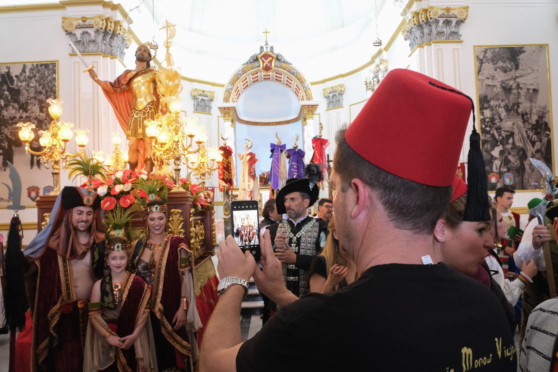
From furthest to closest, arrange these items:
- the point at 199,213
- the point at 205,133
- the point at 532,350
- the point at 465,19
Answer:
the point at 465,19 → the point at 205,133 → the point at 199,213 → the point at 532,350

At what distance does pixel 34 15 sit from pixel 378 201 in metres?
12.5

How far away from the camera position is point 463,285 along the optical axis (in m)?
0.99

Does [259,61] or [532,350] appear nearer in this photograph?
[532,350]

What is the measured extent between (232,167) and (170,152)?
6446 mm

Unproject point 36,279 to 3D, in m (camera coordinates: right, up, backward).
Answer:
(-2.30, -0.89, -3.81)

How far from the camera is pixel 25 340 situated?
418 centimetres

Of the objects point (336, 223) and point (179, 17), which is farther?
point (179, 17)

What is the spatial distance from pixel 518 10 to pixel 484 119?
3212mm

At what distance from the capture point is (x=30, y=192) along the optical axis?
10203mm

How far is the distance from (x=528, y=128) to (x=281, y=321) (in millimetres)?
12023

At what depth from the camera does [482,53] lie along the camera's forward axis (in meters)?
10.8

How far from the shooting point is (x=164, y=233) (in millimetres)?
4096

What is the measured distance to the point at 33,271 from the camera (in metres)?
3.69

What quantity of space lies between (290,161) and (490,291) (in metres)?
11.6

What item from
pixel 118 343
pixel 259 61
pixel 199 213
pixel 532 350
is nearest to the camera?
pixel 532 350

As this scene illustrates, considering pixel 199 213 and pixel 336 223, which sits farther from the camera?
pixel 199 213

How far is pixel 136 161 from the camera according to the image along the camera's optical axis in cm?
709

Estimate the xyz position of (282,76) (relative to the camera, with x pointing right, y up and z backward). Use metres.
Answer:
(0.12, 4.39, -16.18)

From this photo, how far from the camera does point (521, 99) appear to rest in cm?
1074

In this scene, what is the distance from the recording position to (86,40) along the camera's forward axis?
1055 centimetres

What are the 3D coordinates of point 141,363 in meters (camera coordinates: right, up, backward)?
(-1.20, -1.55, -3.49)

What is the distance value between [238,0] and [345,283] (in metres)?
18.8
